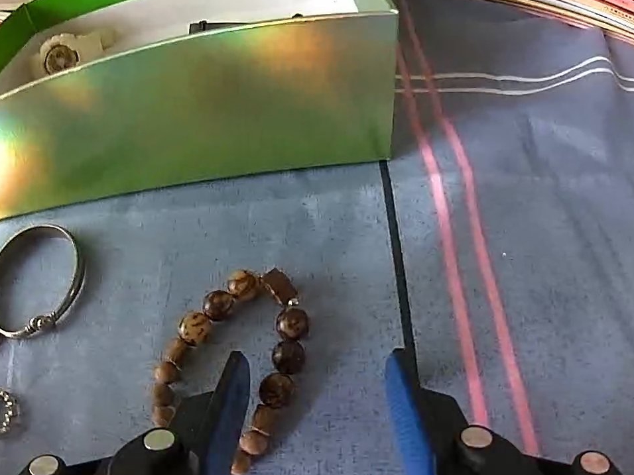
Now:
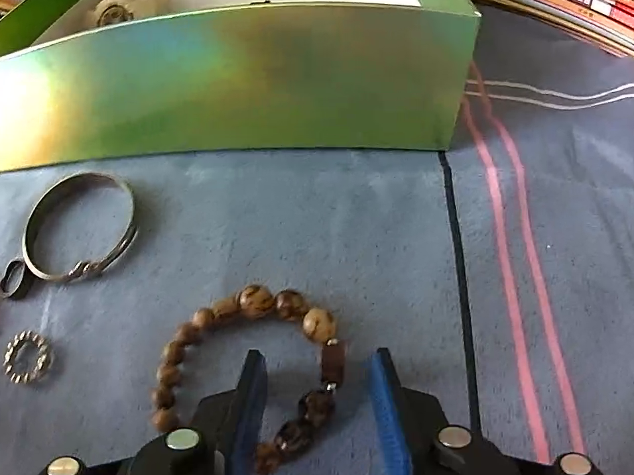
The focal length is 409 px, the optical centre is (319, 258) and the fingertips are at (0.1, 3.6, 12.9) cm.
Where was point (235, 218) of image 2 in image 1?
[173, 259]
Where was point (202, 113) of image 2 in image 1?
[142, 151]
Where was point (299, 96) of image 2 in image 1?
[234, 122]
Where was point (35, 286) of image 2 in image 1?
out of view
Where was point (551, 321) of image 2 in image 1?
[508, 339]
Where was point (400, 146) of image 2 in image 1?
[337, 162]
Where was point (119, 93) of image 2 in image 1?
[65, 139]
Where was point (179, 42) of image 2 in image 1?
[117, 81]
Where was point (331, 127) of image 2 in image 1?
[267, 150]
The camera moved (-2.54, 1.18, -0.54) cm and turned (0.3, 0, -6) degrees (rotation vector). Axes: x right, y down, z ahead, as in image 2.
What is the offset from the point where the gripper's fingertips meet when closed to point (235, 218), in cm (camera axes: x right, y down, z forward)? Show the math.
Match in image 1: (173, 259)
Lens distortion: too large to triangulate
Depth by eye: about 16.6 cm
Right of the camera = (x - centre x) * depth / focal length = (235 - 319) * 16.6 / 409 = -3.4 cm
Down from the camera = (y - centre y) * depth / focal length = (218 - 258) * 16.6 / 409 = -1.6 cm
From the fingertips = (right, down, depth) - fingertips = (-3.4, -1.6, 16.6) - (0.1, 3.6, 12.9) = (-3.5, -5.2, 3.7) cm
Between the fingers? no
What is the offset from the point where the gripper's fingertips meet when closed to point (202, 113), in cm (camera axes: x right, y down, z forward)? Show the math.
Match in image 1: (142, 151)
Lens distortion: too large to triangulate
Depth by eye: about 16.8 cm
Right of the camera: about -5.2 cm
Down from the camera: about -6.4 cm
From the fingertips = (right, down, depth) - fingertips = (-5.2, -6.4, 16.8) - (0.1, 3.6, 12.9) = (-5.3, -10.0, 3.9) cm
Between the fingers? no
